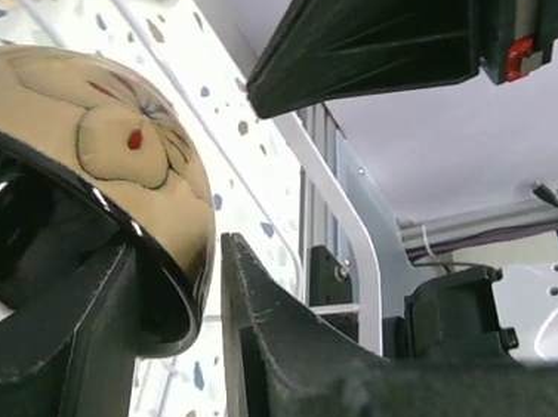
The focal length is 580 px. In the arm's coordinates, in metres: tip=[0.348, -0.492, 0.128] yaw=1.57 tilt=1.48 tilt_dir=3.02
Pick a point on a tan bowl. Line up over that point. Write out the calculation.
Tan bowl: at (19, 192)
Going straight down, the gripper lands at: (180, 241)
Gap right in the picture ≈ -0.005 m
Gap up in the picture ≈ 0.034 m
Picture right, in the arm's axes = (cos(yaw), sin(yaw)) = (cos(1.57), sin(1.57)) = (0.001, 1.000)
Picture up, in the arm's axes = (-sin(yaw), cos(yaw)) = (-1.000, 0.001)
Move = gap right * picture right + gap up * picture up = -0.005 * (0.001, 1.000) + 0.034 * (-1.000, 0.001) = (-0.034, -0.005) m
New position = tip + move = (0.348, -0.492) + (-0.034, -0.005) = (0.314, -0.497) m
Distance to move = sqrt((-0.034)^2 + (-0.005)^2) = 0.034 m
Lined up before moving (within 0.02 m)? 0.034 >= 0.02, so no
